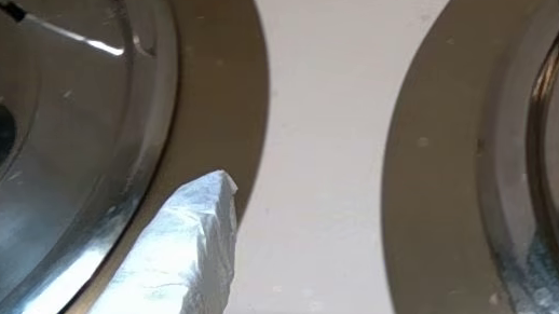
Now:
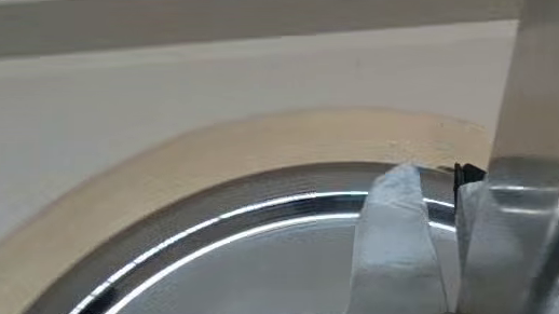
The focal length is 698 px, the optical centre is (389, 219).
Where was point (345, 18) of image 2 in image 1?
out of view
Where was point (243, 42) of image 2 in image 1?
out of view
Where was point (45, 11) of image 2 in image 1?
out of view
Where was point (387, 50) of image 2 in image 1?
out of view
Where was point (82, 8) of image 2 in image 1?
out of view
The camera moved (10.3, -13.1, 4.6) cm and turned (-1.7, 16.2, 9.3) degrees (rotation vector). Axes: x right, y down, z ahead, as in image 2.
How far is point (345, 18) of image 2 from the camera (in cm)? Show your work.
Match in image 1: out of view, so can't triangulate
Estimated depth ≈ 26.8 cm
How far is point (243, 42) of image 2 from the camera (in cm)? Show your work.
Match in image 1: out of view, so can't triangulate
Estimated depth ≈ 26.7 cm
